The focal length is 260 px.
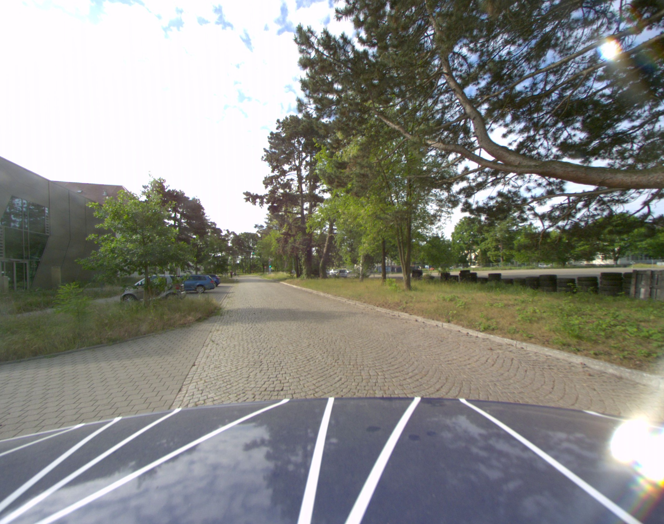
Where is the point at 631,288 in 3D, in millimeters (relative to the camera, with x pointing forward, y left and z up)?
(9208, -10782, -973)

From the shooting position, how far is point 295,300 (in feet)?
45.9

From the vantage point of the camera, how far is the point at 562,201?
8.36 meters

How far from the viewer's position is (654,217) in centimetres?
835

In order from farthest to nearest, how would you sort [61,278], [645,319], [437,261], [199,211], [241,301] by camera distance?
[199,211], [61,278], [437,261], [241,301], [645,319]

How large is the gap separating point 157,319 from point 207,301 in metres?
3.41

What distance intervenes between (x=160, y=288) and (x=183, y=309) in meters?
2.50

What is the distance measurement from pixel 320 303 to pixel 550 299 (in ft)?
30.9

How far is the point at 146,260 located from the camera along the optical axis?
9285 millimetres

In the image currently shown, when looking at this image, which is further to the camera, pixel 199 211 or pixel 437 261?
pixel 199 211

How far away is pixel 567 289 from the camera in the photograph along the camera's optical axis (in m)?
10.9

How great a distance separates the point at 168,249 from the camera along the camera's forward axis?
34.9ft

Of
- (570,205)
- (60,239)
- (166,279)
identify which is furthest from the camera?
(60,239)

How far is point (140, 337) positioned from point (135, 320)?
4.25 feet

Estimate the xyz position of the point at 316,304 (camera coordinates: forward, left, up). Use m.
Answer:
(12.55, 0.79, -2.10)

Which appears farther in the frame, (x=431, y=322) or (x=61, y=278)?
(x=61, y=278)

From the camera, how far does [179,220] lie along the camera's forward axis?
1694 inches

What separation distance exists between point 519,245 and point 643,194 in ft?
19.2

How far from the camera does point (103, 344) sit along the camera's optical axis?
5556mm

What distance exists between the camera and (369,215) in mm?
11409

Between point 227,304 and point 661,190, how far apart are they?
15687mm

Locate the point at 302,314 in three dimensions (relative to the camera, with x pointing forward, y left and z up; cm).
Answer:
(971, 116, -201)

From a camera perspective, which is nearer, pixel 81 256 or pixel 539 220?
pixel 539 220
